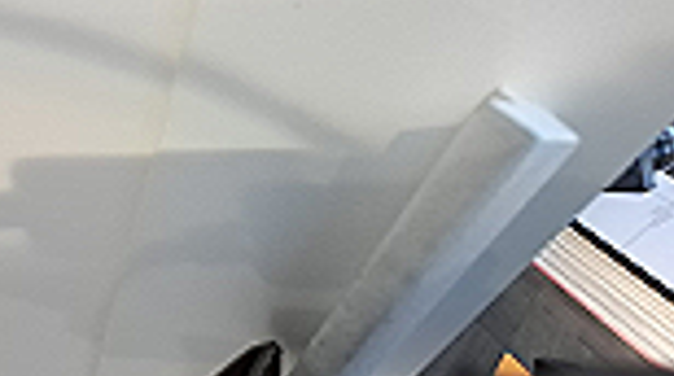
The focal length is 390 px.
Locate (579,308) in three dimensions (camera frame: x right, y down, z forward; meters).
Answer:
(1.414, 0.702, 2.270)

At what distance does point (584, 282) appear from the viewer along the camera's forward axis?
8.366 feet

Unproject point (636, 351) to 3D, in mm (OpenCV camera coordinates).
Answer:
(1641, 899, 2127)

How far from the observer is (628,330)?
2.27 meters

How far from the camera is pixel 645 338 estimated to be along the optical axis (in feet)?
7.50

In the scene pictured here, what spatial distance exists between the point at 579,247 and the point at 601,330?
0.94m

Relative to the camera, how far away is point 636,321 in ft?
7.88

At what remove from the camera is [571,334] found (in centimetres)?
202.3

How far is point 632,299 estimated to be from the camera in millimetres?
2598

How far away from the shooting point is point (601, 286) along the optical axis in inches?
101.61

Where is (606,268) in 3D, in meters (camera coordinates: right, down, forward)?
(1.956, 0.589, 2.842)

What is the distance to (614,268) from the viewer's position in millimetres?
2907

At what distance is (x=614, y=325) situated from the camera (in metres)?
2.26
